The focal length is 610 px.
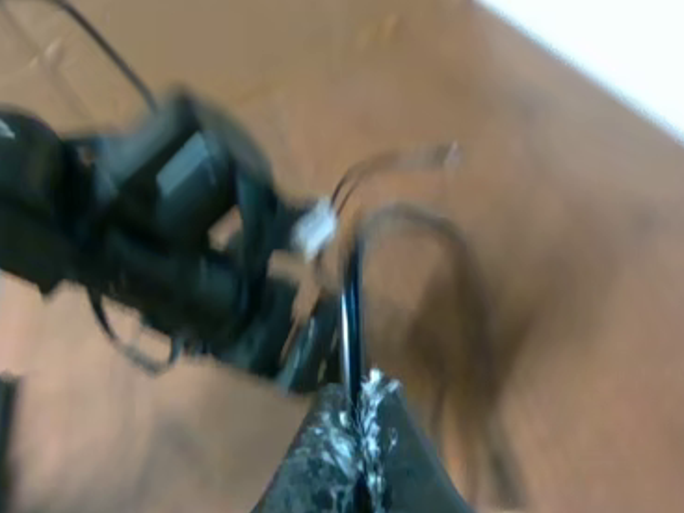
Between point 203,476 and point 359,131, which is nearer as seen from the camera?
point 203,476

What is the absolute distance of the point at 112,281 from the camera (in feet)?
1.061

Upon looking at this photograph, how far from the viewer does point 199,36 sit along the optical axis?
84.7cm

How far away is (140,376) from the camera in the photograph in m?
0.612

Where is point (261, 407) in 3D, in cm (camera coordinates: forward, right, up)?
(53.8, -7.1, -13.3)

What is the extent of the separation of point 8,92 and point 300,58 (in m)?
0.419

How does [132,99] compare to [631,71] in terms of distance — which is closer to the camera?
[631,71]

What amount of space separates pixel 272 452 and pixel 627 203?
1.267ft

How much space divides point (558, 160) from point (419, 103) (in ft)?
0.713

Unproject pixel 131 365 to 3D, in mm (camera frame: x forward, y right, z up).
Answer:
(626, -217, -111)

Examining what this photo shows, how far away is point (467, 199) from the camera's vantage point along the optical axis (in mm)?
623

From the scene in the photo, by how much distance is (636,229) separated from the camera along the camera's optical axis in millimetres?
530

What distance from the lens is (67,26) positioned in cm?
79.6

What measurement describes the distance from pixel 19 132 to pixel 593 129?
546 millimetres

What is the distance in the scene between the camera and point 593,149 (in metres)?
0.611

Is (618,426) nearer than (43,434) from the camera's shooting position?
Yes

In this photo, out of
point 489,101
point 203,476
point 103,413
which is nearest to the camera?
point 203,476

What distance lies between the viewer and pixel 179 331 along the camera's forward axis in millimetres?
363

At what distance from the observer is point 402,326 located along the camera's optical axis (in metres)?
0.546

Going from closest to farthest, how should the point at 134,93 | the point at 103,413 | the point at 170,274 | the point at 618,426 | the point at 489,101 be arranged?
1. the point at 170,274
2. the point at 618,426
3. the point at 103,413
4. the point at 489,101
5. the point at 134,93

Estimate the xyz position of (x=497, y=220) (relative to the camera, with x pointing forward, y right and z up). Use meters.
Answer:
(0.591, 0.152, 0.036)

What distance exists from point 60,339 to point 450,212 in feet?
1.508

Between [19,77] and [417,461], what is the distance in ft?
3.021
